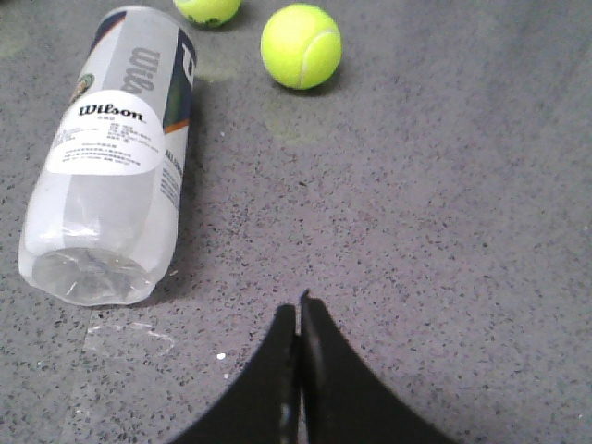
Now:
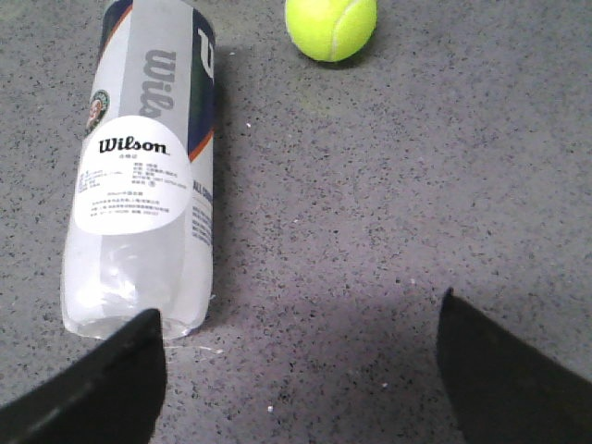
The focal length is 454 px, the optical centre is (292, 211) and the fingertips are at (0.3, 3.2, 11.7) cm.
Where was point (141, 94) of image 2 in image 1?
[125, 76]
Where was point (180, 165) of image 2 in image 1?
[155, 133]
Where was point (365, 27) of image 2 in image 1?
[331, 56]
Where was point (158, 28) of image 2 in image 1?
[146, 34]
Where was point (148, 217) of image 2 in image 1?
[119, 165]
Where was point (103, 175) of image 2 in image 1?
[79, 131]
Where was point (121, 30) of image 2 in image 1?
[112, 33]
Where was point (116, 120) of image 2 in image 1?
[98, 93]
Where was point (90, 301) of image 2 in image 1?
[51, 230]
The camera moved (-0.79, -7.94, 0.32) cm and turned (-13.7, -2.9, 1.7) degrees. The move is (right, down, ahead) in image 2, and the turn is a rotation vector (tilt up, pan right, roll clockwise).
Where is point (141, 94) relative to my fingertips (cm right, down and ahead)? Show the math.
In image 1: (125, 76)
Lens distortion: small
With the camera's turn undone = (125, 76) rotated by (13.7, 2.9, -1.7) degrees = (129, -44)
Shift in y = -44 - 94 = -138 px
Pixels from centre = -44 - 211 = -255 px
Depth = (focal length * move down - pixels from centre * move ahead) / shift = (454 * (-7.94) - (-255) * 0.32) / (-138) = (-3604.76 - (-81.6)) / (-138) = -3523.16 / (-138) = 25.5 cm
Right of the camera = (x - centre x) * depth / focal length = (141 - 292) * 25.5 / 454 = -8.5 cm
Down from the camera = (y - centre y) * depth / focal length = (94 - 211) * 25.5 / 454 = -6.6 cm
Offset = (right, down, depth) - fingertips = (-8.5, -6.6, 25.5) - (0.3, 3.2, 11.7) = (-8.8, -9.8, 13.8) cm
Is that point where the fingertips would close? no
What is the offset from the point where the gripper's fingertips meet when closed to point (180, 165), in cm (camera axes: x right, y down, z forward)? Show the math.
In image 1: (155, 133)
Lens distortion: small
With the camera's turn undone = (155, 133) rotated by (13.7, 2.9, -1.7) degrees = (167, 20)
Shift in y = 20 - 165 = -145 px
Pixels from centre = 20 - 211 = -191 px
Depth = (focal length * move down - pixels from centre * move ahead) / shift = (454 * (-7.94) - (-191) * 0.32) / (-145) = (-3604.76 - (-61.12)) / (-145) = -3543.64 / (-145) = 24.4 cm
Right of the camera = (x - centre x) * depth / focal length = (180 - 292) * 24.4 / 454 = -6.0 cm
Down from the camera = (y - centre y) * depth / focal length = (165 - 211) * 24.4 / 454 = -2.5 cm
Offset = (right, down, depth) - fingertips = (-6.0, -2.5, 24.4) - (0.3, 3.2, 11.7) = (-6.3, -5.7, 12.7) cm
Is that point where the fingertips would close? no
